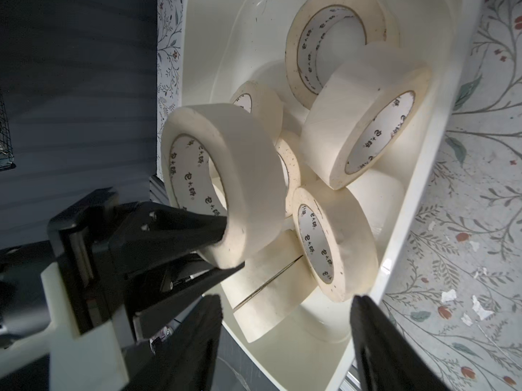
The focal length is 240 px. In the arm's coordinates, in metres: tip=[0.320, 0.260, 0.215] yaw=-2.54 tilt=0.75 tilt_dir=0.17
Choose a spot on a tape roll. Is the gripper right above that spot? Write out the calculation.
Tape roll: pixel (370, 99)
Where the gripper would land: (420, 195)
Error right in the picture: about -0.011 m
Error up in the picture: about 0.081 m
Picture right, in the arm's axes = (cos(yaw), sin(yaw)) = (cos(-2.54), sin(-2.54)) = (-0.824, -0.566)
Picture up, in the arm's axes = (-sin(yaw), cos(yaw)) = (0.566, -0.824)
Move = error right * picture right + error up * picture up = -0.011 * (-0.824, -0.566) + 0.081 * (0.566, -0.824) = (0.055, -0.061) m
New position = tip + move = (0.320, 0.260) + (0.055, -0.061) = (0.375, 0.199) m
Distance to move = sqrt(0.055^2 + (-0.061)^2) = 0.082 m
Lined up (within 0.02 m)? 0.082 >= 0.02, so no
